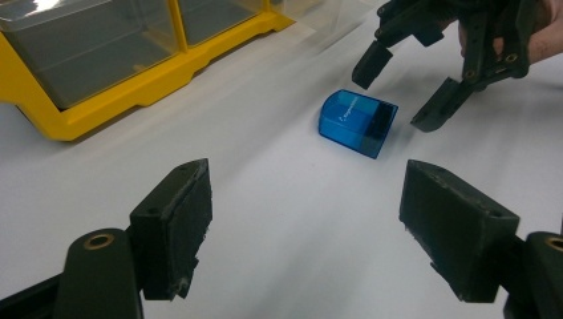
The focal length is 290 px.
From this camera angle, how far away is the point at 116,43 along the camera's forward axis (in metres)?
0.227

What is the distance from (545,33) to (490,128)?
0.089m

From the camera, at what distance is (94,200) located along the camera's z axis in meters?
0.207

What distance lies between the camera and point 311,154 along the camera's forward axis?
240 millimetres

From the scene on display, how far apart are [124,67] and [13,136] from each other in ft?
0.357

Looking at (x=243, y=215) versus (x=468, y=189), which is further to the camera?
(x=243, y=215)

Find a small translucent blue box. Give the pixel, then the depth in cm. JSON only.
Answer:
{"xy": [357, 122], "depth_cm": 23.9}

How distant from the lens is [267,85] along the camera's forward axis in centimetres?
29.6

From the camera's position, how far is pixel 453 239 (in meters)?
0.075

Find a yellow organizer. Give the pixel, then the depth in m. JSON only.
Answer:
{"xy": [100, 100], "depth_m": 0.236}

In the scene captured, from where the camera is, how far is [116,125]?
0.253 m

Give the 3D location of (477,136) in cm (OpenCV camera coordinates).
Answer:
(18.1, -2.1, 26.2)

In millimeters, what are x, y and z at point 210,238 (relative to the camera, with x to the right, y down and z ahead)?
(-46, 53, 192)

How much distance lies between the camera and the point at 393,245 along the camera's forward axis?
19.3cm

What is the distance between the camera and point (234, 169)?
0.749 ft

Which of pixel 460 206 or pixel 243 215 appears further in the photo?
pixel 243 215

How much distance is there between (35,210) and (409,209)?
240mm

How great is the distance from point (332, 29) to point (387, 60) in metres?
0.085

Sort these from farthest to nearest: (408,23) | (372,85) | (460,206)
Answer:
(372,85) > (408,23) > (460,206)
